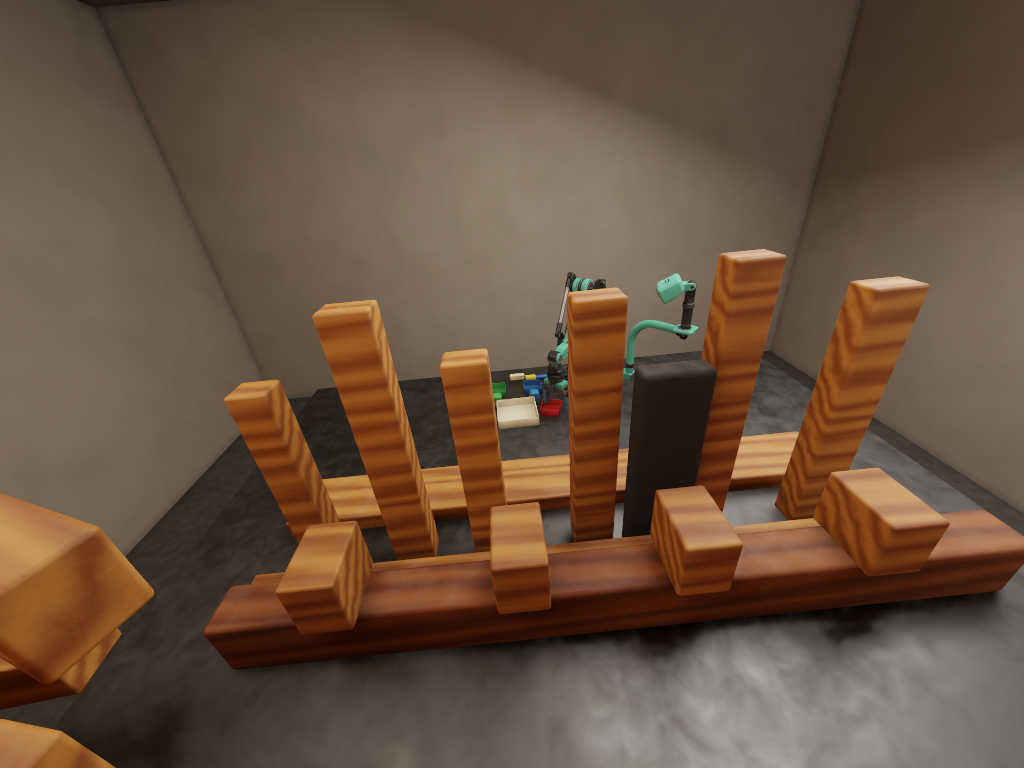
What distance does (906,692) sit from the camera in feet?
2.00

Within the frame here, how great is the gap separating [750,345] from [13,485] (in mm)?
2576

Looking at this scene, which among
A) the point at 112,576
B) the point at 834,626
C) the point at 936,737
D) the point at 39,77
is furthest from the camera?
the point at 39,77

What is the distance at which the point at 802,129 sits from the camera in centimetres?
249.4

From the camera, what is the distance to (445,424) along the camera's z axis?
137.4 centimetres

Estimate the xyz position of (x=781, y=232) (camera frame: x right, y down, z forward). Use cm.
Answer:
(194.9, -109.6, 279.9)

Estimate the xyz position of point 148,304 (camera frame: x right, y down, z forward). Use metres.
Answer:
(-2.060, -0.450, 2.193)

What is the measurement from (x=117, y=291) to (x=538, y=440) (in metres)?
2.38

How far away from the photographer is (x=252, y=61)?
7.186 feet

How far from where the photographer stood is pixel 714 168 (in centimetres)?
257.6

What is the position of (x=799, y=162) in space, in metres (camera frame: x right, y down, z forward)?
(1.921, -1.480, 2.586)

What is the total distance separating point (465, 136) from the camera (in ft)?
7.93

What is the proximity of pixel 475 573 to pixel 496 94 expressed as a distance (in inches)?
103.74

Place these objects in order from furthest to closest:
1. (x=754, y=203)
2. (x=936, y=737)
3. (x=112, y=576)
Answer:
(x=754, y=203) > (x=936, y=737) > (x=112, y=576)

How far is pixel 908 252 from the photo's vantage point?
208.5cm

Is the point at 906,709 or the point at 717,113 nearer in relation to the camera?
the point at 906,709

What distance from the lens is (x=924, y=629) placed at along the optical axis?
0.69 m

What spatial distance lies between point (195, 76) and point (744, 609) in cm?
345.4

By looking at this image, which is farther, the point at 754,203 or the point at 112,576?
the point at 754,203

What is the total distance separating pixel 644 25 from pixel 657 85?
30.1 cm

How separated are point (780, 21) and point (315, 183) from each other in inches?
115.55

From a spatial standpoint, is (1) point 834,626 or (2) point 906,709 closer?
(2) point 906,709

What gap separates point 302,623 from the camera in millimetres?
625
